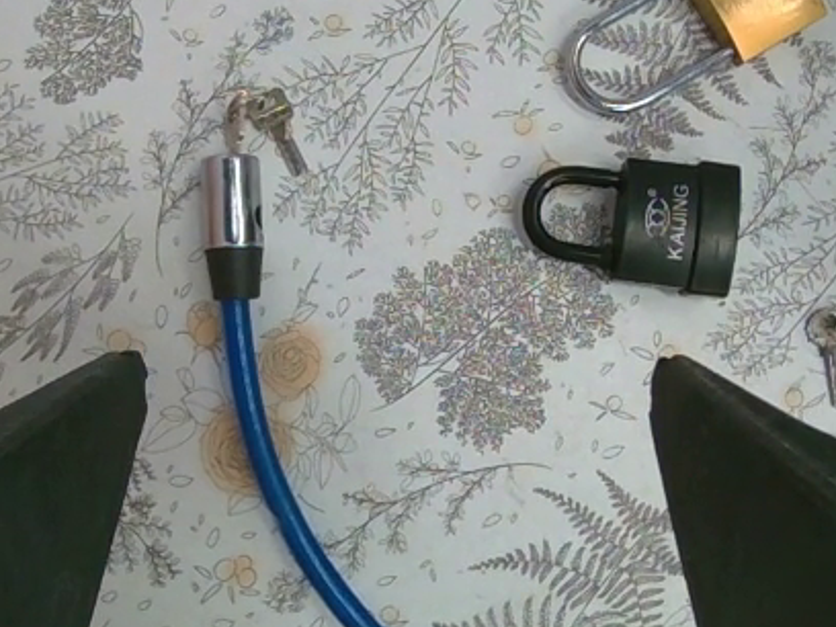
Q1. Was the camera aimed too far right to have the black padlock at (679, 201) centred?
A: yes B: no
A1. B

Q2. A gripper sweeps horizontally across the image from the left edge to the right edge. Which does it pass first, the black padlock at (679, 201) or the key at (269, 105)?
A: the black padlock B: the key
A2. B

